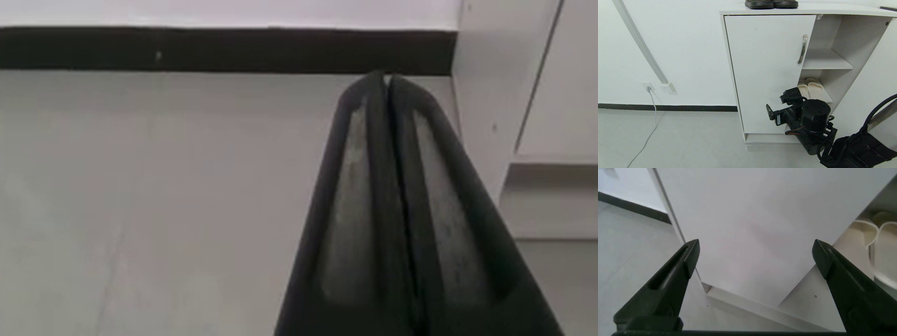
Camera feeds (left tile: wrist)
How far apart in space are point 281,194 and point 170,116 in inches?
5.91

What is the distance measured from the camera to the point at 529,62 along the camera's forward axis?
439 millimetres

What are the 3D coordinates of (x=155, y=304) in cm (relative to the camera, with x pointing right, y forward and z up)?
(-12.0, 56.7, -11.2)

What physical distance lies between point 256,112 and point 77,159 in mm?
181

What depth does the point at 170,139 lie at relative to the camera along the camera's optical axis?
2.198 ft

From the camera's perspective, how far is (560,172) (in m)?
0.60

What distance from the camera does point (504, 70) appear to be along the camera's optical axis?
0.51 meters

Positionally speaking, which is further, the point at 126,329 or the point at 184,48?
the point at 184,48

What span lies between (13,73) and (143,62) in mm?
142

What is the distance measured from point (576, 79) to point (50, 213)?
0.46m

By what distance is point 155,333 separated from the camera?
0.55 metres

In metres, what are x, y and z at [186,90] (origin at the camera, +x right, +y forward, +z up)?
(-0.121, 0.710, 0.084)

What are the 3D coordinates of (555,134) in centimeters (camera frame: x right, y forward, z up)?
(18.8, 48.4, 2.5)

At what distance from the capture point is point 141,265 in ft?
1.93

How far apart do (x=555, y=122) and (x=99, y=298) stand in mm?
389

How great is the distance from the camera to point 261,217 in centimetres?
61.6

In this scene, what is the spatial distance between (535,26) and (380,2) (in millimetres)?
260

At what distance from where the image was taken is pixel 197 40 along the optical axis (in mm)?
690

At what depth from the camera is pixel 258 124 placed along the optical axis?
0.68 m
